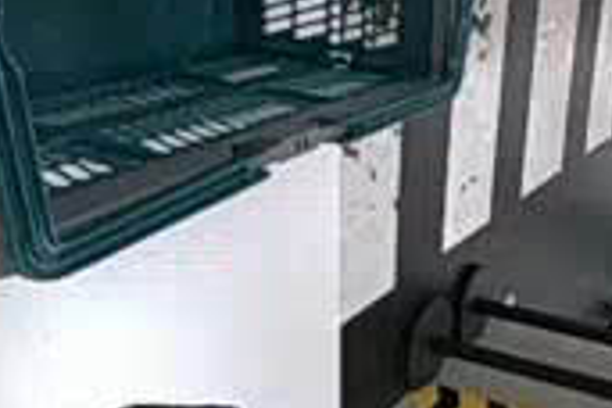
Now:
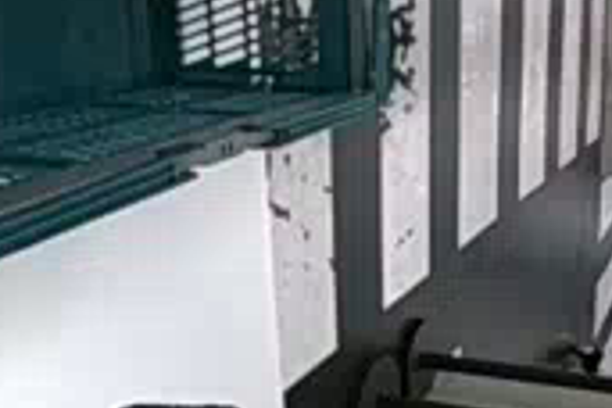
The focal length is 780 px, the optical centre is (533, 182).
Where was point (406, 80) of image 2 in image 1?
[482, 27]
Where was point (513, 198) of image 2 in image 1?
[579, 151]
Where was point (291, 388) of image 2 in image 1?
[349, 320]
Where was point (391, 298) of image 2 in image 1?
[451, 242]
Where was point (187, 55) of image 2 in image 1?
[269, 25]
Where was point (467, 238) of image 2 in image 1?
[530, 187]
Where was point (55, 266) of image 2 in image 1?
hidden
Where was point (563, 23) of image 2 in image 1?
out of view
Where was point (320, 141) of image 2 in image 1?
hidden
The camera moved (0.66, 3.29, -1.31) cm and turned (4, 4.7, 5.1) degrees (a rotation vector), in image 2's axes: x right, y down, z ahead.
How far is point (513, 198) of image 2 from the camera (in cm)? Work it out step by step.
In image 1: (579, 151)
Lens distortion: small
With the camera's turn undone = (579, 151) rotated by (-4, -4.7, -5.1) degrees = (515, 204)
Disparity in y = 204 - 198 = 6 px, too small to triangulate
Depth by eye ≈ 417.0 cm
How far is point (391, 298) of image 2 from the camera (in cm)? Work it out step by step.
In image 1: (451, 242)
Lens distortion: small
With the camera's turn undone = (451, 242) rotated by (-4, -4.7, -5.1) degrees = (393, 308)
Disparity in y = 308 - 298 = 10 px
Pixels from centre = 308 - 182 = 126 px
Depth = (focal length × move down - pixels from centre × move ahead) / disparity = (780 × 3.29 - 126 × (-1.31)) / 10 = (2566.2 - (-165.06)) / 10 = 2731.26 / 10 = 273.1 cm
